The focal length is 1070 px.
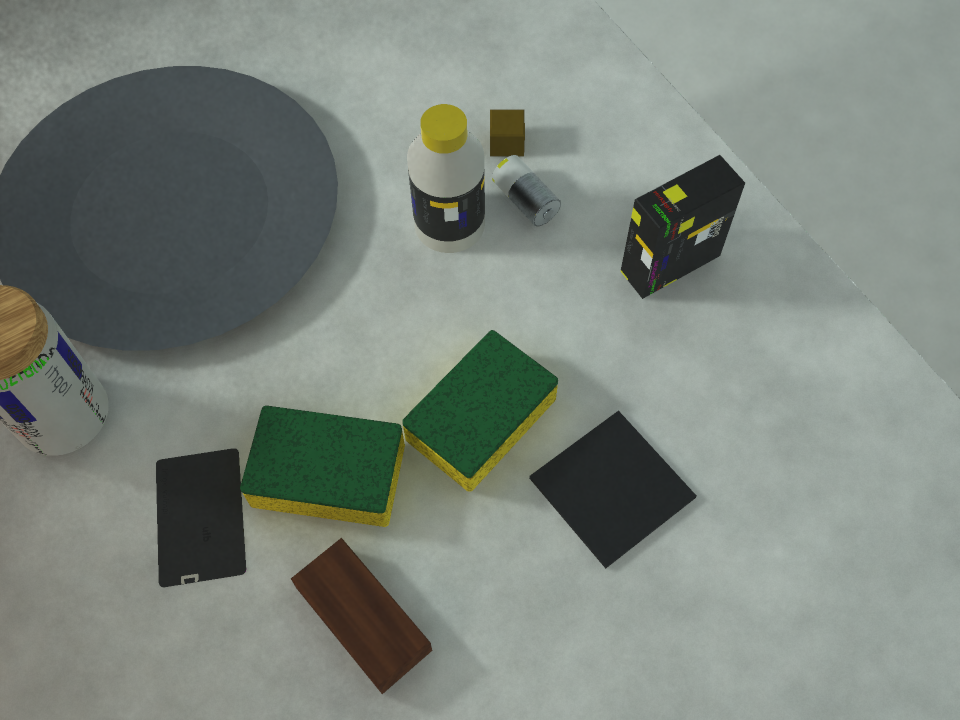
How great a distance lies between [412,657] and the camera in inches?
24.37

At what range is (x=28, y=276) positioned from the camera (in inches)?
29.57

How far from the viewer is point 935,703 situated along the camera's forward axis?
0.626m

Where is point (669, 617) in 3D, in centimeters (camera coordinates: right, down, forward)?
(11.5, 15.6, 65.1)

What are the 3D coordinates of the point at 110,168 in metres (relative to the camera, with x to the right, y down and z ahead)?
(-0.278, -0.144, 0.808)

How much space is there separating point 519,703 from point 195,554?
221mm

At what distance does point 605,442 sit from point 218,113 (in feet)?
1.291

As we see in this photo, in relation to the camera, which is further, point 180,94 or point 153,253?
point 180,94

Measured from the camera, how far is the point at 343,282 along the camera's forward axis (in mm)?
764

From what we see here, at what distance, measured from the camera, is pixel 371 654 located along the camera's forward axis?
0.619m

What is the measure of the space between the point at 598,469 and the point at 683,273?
16.3 centimetres

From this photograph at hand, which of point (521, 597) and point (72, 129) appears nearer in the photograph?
point (521, 597)

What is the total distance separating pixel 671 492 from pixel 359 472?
19.8 centimetres

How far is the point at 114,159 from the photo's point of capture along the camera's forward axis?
81.2 cm

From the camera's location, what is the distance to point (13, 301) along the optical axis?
0.616 metres

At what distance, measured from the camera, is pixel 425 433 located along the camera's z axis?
675mm

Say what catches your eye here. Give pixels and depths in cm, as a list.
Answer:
- block (507, 132): 79.2 cm
- sponge (480, 410): 68.2 cm

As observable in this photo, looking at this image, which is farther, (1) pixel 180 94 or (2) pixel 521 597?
(1) pixel 180 94
